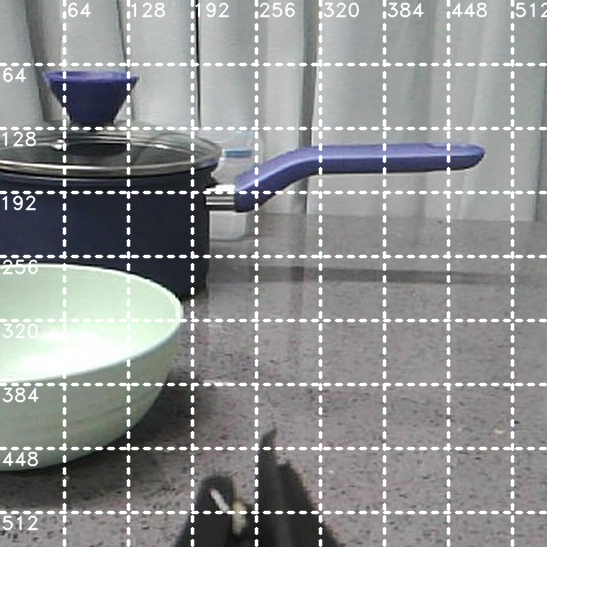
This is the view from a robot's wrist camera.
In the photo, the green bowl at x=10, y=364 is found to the left of the gripper.
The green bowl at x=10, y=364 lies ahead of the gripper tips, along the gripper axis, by 25.5 cm.
